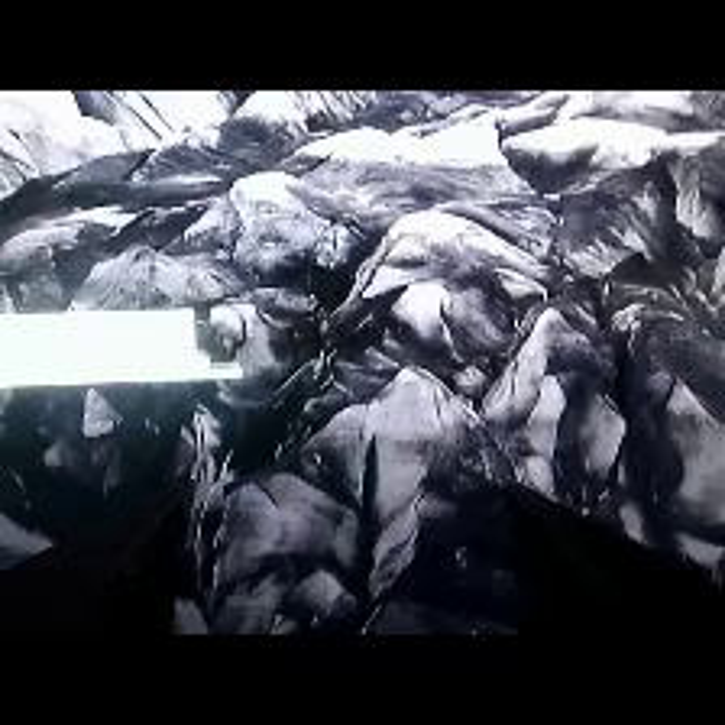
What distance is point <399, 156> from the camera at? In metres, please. approx. 0.301 meters
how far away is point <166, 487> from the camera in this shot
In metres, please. approx. 0.319 meters
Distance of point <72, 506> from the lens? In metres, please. approx. 0.322 meters
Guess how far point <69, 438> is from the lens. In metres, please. approx. 0.316 meters
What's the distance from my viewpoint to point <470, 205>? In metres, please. approx. 0.306 meters
